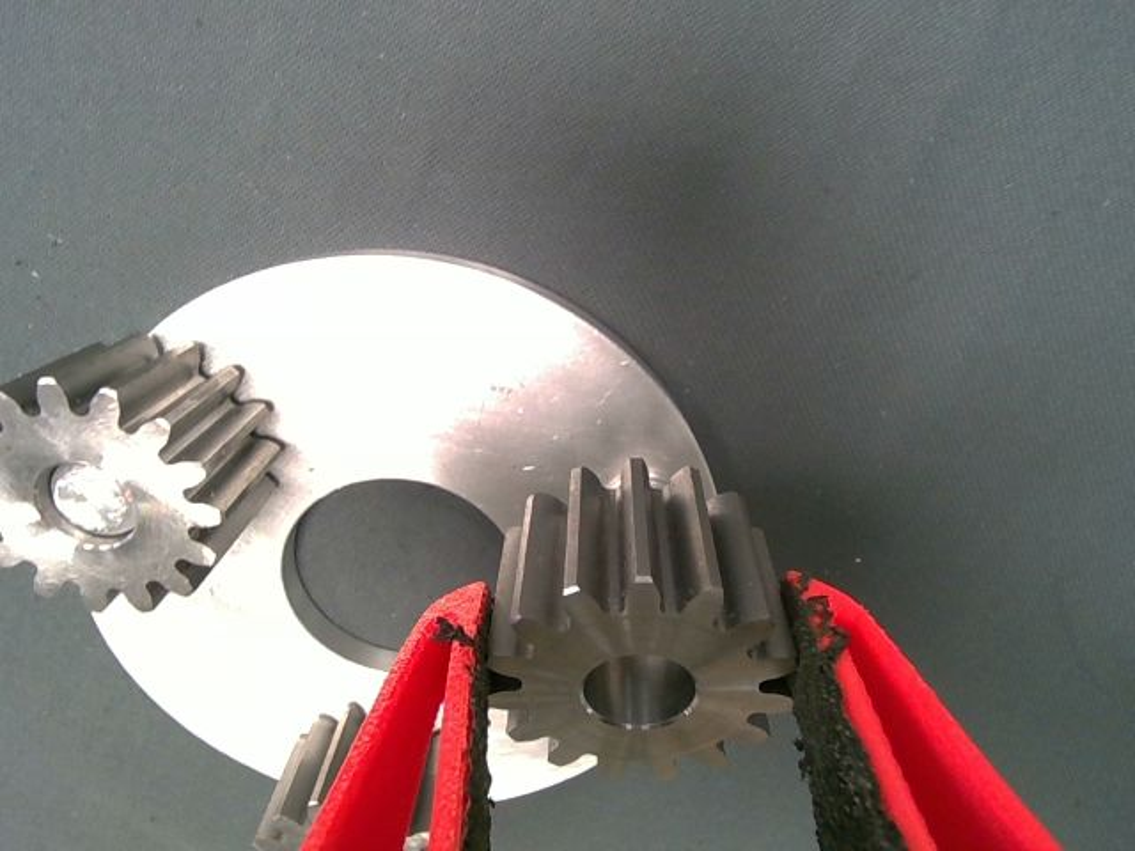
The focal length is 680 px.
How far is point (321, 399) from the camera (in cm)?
12.9
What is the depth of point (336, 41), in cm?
11.3
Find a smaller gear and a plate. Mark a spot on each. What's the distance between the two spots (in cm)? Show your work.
Smaller gear: pixel (639, 646), depth ~ 8.4 cm
Plate: pixel (444, 389), depth ~ 12.9 cm
Difference in the image plane ~ 4.7 cm
Depth difference = 12.9 - 8.4 = 4.5 cm
Distance = sqrt(difference in the image plane**2 + depth difference**2) = sqrt(4.7**2 + 4.5**2) = 6.5 cm
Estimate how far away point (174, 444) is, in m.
0.108
